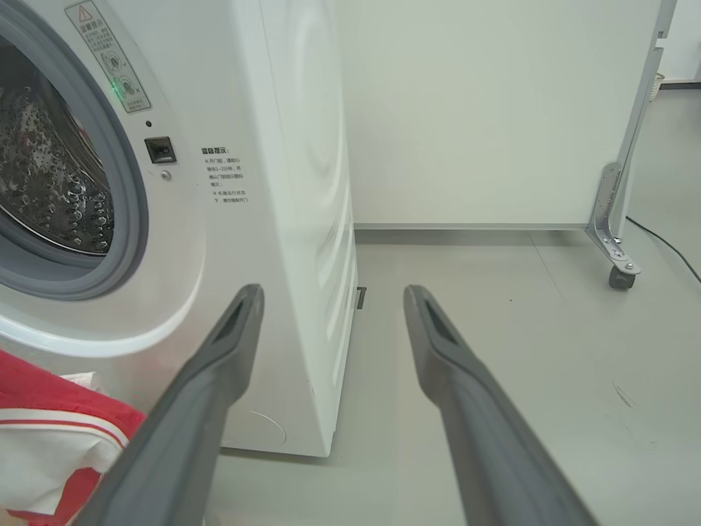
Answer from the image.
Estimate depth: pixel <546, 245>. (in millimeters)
1007
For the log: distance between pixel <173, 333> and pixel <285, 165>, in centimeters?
22.4
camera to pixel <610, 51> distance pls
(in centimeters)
74.4
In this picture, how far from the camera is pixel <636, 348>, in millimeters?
689
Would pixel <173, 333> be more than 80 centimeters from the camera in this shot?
No
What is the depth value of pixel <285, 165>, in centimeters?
32.2
